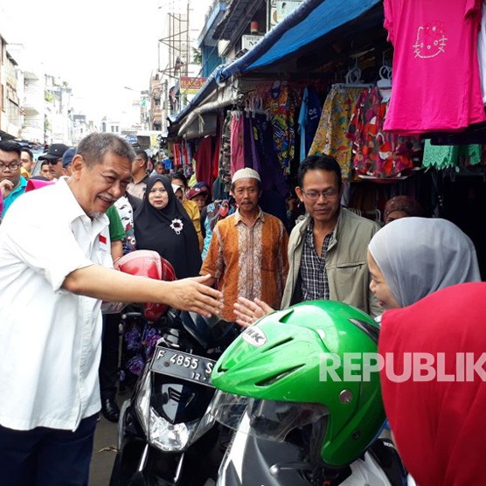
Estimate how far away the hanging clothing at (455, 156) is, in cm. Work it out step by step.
Edges: (422, 153), (481, 159)
Actual span ≈ 37.5 cm
Apparent span = √((481 - 422)² + (159 - 153)²) = 59 px
Focal length ≈ 540 px
Depth = focal length × actual span / apparent span = 540 × 37.5 / 59 = 343.2 cm
